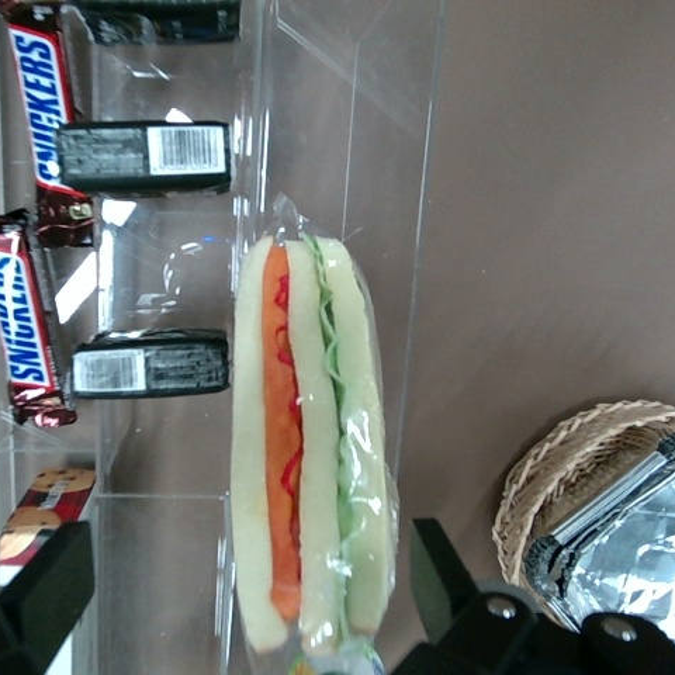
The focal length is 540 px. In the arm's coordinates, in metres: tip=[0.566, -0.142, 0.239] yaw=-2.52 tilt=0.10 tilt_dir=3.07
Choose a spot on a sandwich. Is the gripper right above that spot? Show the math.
Sandwich: at (314, 512)
Where the gripper would land: (255, 484)
Offset right in the picture ≈ 0.018 m
Offset up in the picture ≈ -0.006 m
Picture right, in the arm's axes = (cos(yaw), sin(yaw)) = (cos(-2.52), sin(-2.52)) = (-0.813, -0.582)
Picture up, in the arm's axes = (-sin(yaw), cos(yaw)) = (0.582, -0.813)
Move = offset right · picture right + offset up · picture up = 0.018 · (-0.813, -0.582) + (-0.006) · (0.582, -0.813) = (-0.018, -0.006) m
New position = tip + move = (0.566, -0.142) + (-0.018, -0.006) = (0.548, -0.148) m
Length of the move = √((-0.018)² + (-0.006)²) = 0.019 m
Lined up (within 0.02 m)? 0.019 < 0.02, so yes
